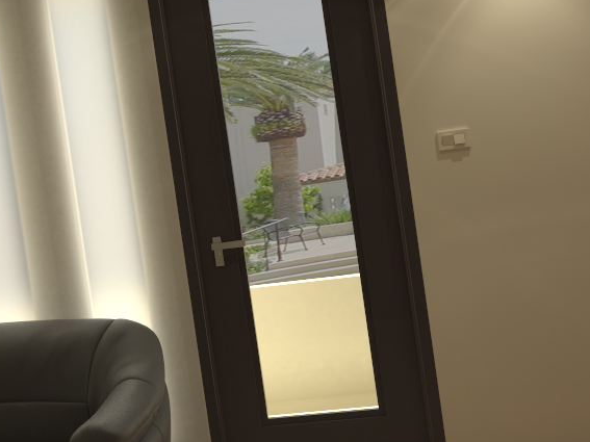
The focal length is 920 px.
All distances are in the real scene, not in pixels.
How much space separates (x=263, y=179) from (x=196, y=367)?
0.89 metres

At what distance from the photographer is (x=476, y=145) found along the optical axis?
392 cm

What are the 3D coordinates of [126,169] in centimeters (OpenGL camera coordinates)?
(-75, 23, -404)

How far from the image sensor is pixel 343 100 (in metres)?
3.97

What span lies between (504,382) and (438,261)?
57 cm

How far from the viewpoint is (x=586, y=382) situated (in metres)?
3.96

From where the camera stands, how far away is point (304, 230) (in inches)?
160

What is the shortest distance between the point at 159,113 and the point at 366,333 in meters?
1.32

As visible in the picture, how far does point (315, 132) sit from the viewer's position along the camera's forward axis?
4028 mm

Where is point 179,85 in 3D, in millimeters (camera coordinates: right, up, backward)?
(-509, 598, -4033)

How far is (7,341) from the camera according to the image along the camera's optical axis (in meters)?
3.79

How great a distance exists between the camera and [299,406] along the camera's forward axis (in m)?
4.14

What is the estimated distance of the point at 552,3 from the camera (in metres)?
3.84

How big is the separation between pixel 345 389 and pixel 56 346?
127 cm

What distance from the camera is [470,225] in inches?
155

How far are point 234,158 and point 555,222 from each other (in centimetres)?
137

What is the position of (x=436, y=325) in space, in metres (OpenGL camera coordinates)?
(0.59, -0.44, -3.99)

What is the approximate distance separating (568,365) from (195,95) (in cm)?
194
